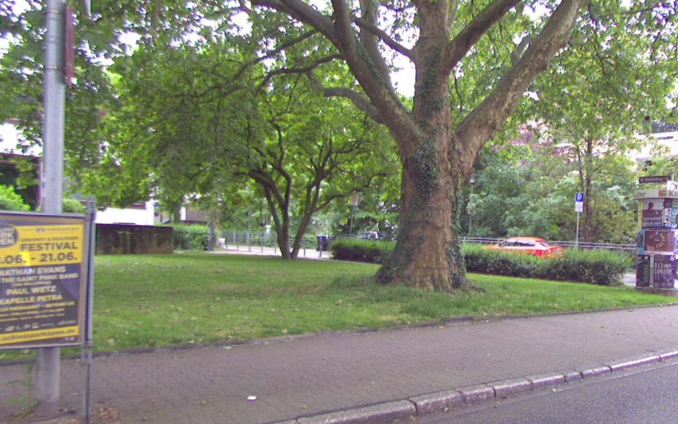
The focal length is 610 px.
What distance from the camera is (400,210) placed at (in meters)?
12.7

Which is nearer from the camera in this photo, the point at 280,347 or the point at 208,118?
the point at 280,347

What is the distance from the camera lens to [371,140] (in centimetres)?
2601

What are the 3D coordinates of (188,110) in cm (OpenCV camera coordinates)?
(-418, -272, 1808)

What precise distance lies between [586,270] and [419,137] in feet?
38.3

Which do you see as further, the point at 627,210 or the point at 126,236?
the point at 627,210

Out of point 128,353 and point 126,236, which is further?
point 126,236

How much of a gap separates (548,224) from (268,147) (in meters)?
16.9

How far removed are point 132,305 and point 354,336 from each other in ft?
12.3

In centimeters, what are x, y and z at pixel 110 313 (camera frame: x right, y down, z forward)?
(-318, 138, 898)

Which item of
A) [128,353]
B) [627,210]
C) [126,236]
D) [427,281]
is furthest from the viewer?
[627,210]

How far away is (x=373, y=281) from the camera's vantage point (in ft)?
39.2

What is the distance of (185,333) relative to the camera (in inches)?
308

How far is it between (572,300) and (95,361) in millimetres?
9148

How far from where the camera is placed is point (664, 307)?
12.8m

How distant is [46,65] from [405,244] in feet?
27.3

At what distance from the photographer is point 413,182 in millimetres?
12223

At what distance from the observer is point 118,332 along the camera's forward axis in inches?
300

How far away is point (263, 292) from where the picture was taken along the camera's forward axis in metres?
11.9

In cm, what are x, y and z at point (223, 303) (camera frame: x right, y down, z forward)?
(-187, 144, 1023)

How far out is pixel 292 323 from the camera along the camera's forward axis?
868cm

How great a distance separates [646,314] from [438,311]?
4852mm

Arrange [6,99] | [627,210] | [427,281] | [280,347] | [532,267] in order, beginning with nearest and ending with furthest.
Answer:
[280,347], [427,281], [6,99], [532,267], [627,210]
